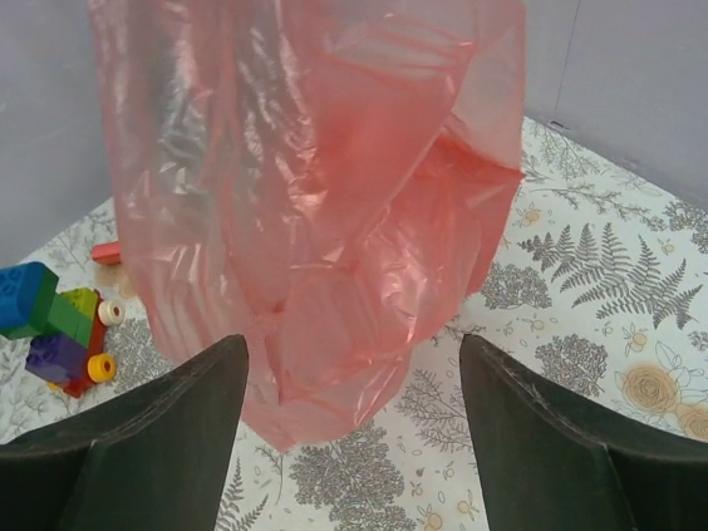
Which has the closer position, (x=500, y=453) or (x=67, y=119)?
(x=500, y=453)

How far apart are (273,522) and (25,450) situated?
37.5 cm

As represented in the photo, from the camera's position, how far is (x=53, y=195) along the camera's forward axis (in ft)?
2.136

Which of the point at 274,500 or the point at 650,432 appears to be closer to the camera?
the point at 650,432

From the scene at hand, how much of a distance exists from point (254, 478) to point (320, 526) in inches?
2.80

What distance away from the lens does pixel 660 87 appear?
0.440 meters

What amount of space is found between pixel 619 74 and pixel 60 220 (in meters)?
0.697

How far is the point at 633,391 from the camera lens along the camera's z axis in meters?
0.387

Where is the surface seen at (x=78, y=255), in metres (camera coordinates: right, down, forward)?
(-0.340, -0.012, 0.608)

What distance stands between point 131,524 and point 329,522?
347 mm

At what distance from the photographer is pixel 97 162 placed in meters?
0.665

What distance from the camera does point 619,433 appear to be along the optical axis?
0.077m

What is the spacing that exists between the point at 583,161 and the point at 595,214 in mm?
72

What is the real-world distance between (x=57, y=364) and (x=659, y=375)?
1.710 feet

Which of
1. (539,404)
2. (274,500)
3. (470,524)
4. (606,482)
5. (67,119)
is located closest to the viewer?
(606,482)

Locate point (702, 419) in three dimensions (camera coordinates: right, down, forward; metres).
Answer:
(0.266, 0.118, 0.366)

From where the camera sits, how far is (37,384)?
1.687ft

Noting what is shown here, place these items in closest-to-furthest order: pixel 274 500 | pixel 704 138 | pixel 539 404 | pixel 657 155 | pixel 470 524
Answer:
1. pixel 539 404
2. pixel 470 524
3. pixel 274 500
4. pixel 704 138
5. pixel 657 155

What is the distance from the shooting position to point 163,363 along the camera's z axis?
0.495 meters

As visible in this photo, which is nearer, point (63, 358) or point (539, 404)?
point (539, 404)

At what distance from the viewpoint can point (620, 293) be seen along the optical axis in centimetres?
43.5

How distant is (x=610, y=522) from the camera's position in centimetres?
6.1

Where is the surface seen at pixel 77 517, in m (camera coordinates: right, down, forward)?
(-0.035, 0.032, 0.061)
